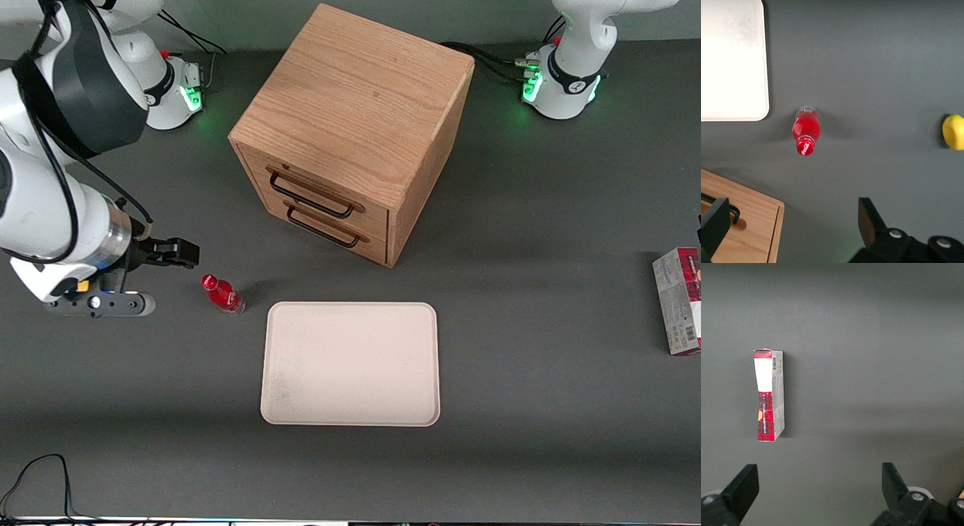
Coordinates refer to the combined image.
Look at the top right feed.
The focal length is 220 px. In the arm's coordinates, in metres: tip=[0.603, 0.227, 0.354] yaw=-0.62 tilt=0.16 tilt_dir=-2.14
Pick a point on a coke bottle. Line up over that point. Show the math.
Coke bottle: at (806, 131)
Going straight down, the gripper lands at: (800, 105)
Error right in the image ≈ 0.014 m
Error up in the image ≈ -0.018 m
Image right, in the arm's axes = (cos(yaw), sin(yaw)) = (cos(-0.62), sin(-0.62)) = (0.814, -0.581)
Image up, in the arm's axes = (-sin(yaw), cos(yaw)) = (0.581, 0.814)
Move = error right * image right + error up * image up = 0.014 * (0.814, -0.581) + (-0.018) * (0.581, 0.814) = (0.001, -0.023) m
New position = tip + move = (0.603, 0.227) + (0.001, -0.023) = (0.604, 0.204) m
Distance to move = sqrt(0.001^2 + (-0.023)^2) = 0.023 m
Already lined up (within 0.02 m)? 0.023 >= 0.02, so no
